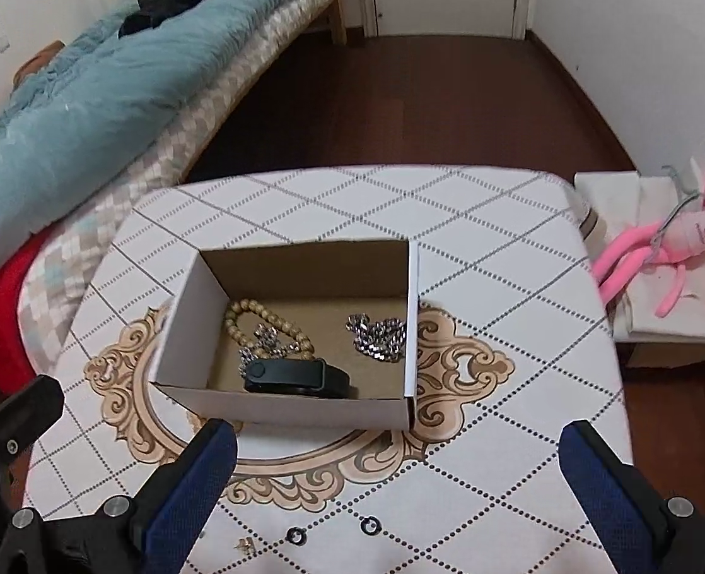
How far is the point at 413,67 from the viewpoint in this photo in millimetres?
1589

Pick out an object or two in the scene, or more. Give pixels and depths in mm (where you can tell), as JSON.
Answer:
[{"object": "open white cardboard box", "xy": [180, 319], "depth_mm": 272}, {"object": "patterned table", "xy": [495, 275], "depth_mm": 328}, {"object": "wooden bead bracelet", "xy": [249, 312]}, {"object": "black band", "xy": [299, 377]}, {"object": "silver chain", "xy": [378, 339]}, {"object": "pink plush toy", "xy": [690, 237], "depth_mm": 527}]

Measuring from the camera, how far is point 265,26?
91.8cm

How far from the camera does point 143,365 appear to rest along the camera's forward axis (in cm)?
32.8

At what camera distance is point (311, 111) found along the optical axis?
1.43m

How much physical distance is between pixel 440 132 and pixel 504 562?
1275mm

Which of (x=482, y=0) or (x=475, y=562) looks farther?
(x=482, y=0)

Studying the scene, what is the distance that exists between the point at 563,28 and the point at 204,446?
1.96 metres

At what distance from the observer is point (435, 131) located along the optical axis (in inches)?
48.67

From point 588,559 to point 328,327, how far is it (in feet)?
0.89

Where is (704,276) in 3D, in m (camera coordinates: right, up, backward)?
(0.694, 0.036, -0.539)

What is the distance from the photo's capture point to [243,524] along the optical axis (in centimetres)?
23.5

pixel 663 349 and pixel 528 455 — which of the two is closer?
pixel 528 455

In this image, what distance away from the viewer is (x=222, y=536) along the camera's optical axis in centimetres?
23.1

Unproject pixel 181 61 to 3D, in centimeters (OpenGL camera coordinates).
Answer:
(-31.4, 40.0, -56.0)

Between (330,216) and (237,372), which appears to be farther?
(330,216)

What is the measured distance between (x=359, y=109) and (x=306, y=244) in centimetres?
128.0

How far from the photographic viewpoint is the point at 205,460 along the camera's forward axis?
0.09m
